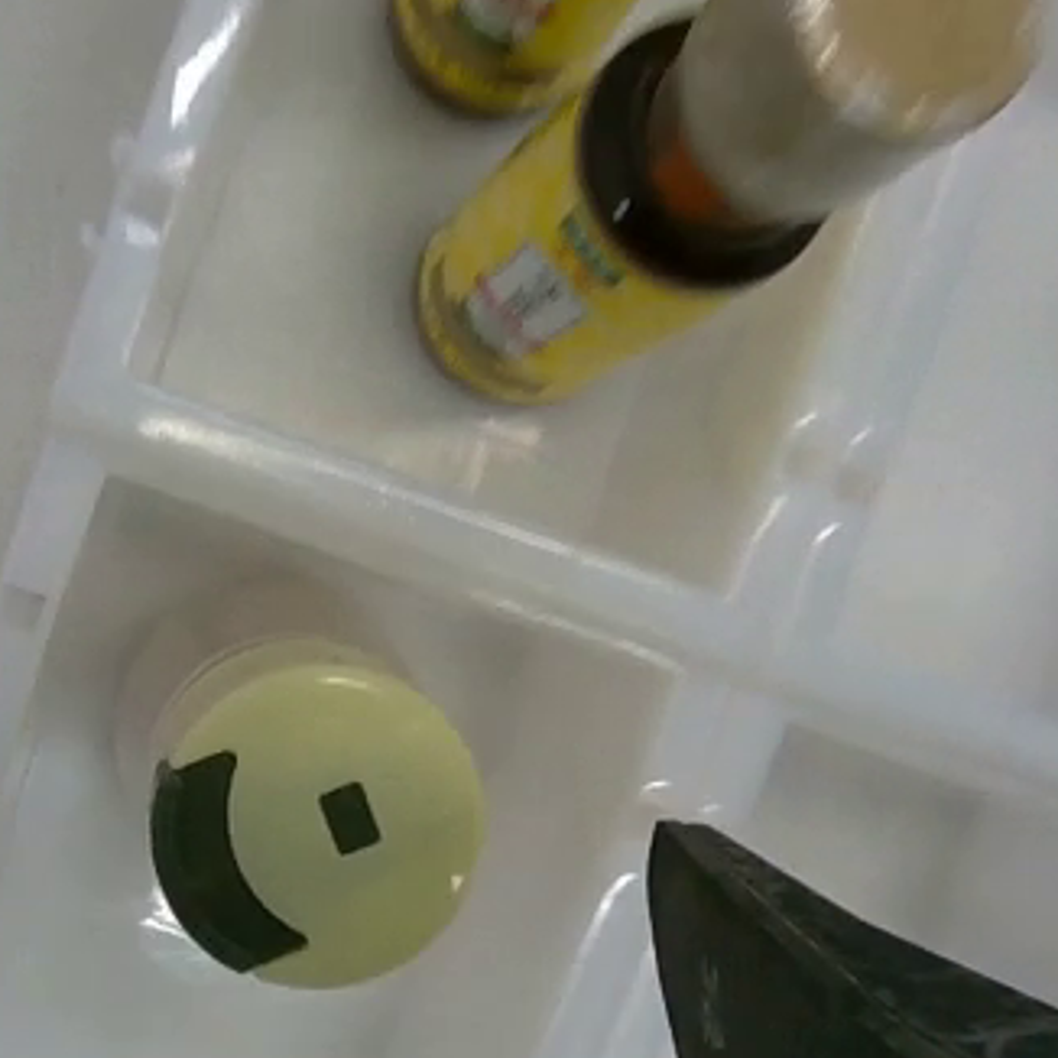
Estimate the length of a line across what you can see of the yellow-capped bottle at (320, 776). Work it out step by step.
Real size ≈ 4.6 cm
Endpoints: (147, 834), (458, 730)
Size in the image = sqrt((458 - 147)^2 + (834 - 730)^2) = 328 px
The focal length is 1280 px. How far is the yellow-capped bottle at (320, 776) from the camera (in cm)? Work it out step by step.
Depth = focal length * real size / size in the image = 1280 * 4.6 / 328 = 18.0 cm
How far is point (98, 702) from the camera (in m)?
0.277
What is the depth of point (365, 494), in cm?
19.8
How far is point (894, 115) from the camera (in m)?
0.125
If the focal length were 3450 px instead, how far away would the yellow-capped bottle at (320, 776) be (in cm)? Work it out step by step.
Depth = focal length * real size / size in the image = 3450 * 4.6 / 328 = 48.4 cm
